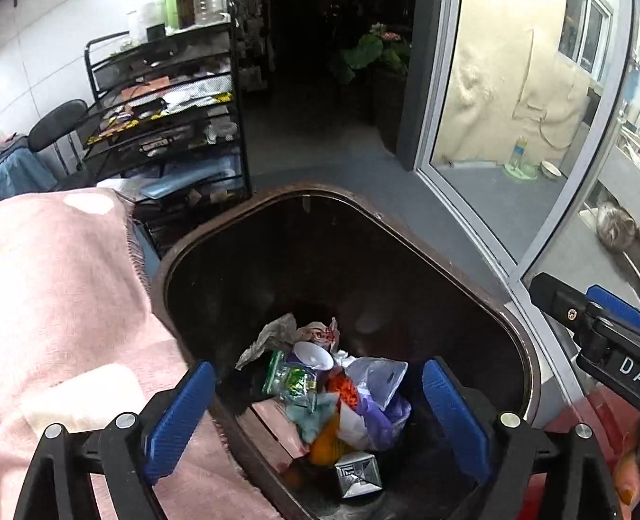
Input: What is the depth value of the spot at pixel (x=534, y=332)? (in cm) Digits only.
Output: 86.8
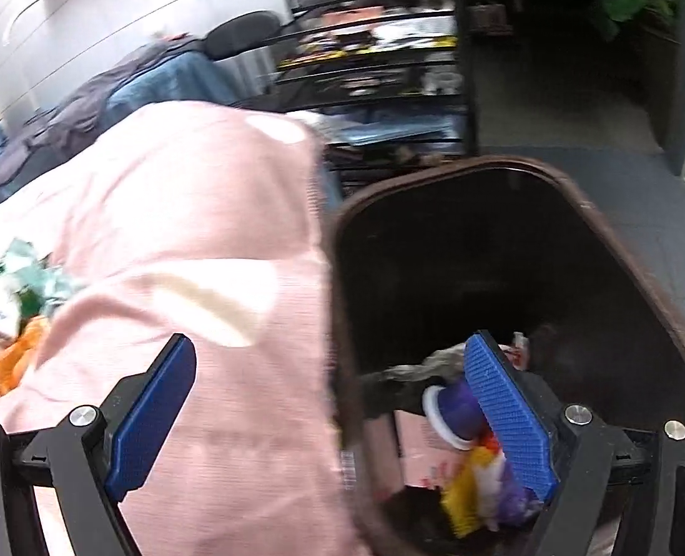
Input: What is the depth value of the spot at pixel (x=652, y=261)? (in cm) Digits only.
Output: 88.6
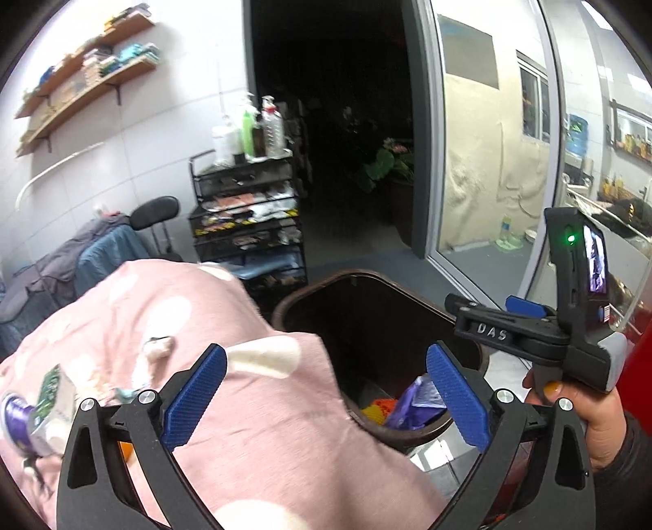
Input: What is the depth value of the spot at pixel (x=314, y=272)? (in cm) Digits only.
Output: 176.7
